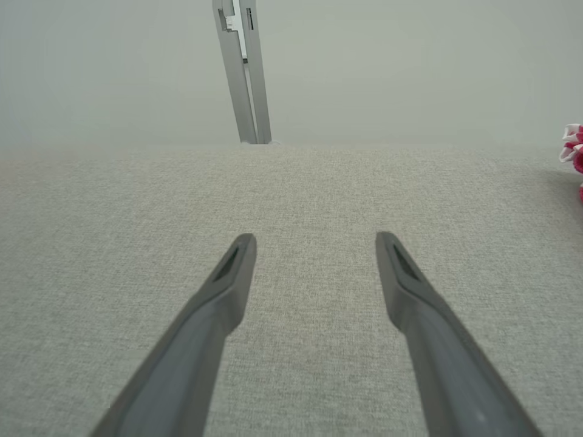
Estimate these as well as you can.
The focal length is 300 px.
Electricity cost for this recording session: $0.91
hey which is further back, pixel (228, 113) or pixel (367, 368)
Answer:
Pixel (228, 113)
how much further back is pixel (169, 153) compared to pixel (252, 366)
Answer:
0.225 meters
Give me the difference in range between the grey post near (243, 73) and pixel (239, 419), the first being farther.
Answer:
0.482 meters
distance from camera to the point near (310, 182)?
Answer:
0.291 meters
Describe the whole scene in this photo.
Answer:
Two dark grey gripper fingers reach in from the bottom over a mostly empty, flat grey surface with a fabric-like texture. Behind it is a plain pale background with a grey metal post standing left of centre. A pink and white object is partly visible at the right edge.
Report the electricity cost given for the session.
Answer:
$0.91
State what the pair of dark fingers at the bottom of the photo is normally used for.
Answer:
They are normally used for grasping and holding objects.
